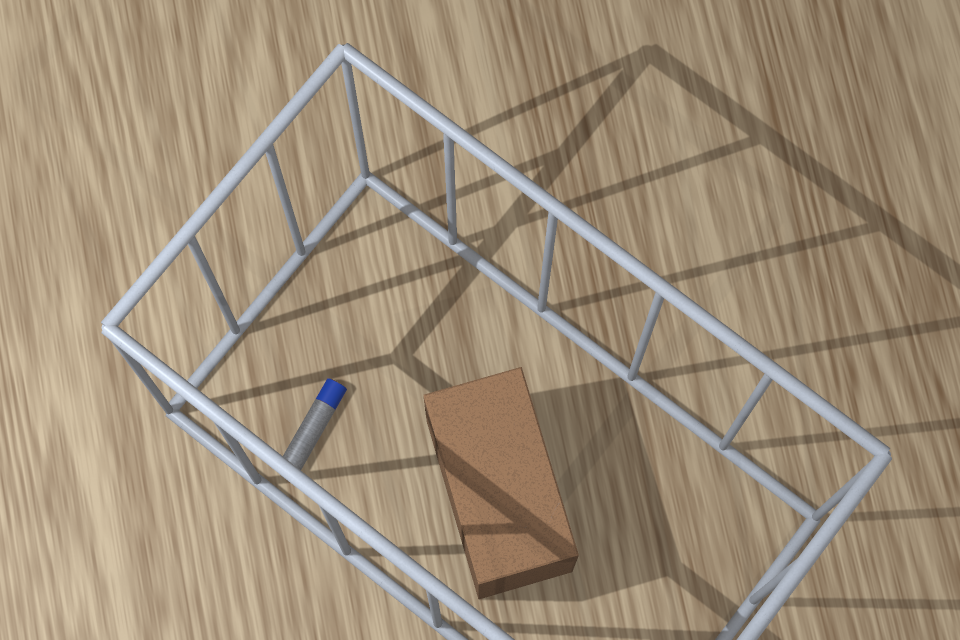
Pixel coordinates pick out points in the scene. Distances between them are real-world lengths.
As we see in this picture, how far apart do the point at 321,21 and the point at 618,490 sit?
269 mm

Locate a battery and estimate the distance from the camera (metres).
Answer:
(314, 423), 0.941 metres

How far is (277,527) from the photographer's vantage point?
940 millimetres

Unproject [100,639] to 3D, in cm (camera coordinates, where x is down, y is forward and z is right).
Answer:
(14.4, 92.8, -17.1)

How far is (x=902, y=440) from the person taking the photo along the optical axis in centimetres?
95.0

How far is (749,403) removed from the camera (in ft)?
2.755

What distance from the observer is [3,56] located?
993 millimetres

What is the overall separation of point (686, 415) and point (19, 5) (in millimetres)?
378

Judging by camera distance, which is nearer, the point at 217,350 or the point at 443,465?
the point at 443,465

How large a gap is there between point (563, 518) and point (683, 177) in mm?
193

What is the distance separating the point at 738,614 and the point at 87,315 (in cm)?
33.0

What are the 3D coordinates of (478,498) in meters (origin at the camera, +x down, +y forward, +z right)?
(0.076, 0.879, -0.001)

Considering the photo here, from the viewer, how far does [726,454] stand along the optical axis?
0.942 m

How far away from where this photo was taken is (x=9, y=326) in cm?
96.2

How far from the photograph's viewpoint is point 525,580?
0.910 metres

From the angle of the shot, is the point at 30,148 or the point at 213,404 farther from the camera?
the point at 30,148

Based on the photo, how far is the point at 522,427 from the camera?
2.909 feet

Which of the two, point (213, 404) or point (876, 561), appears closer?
point (213, 404)
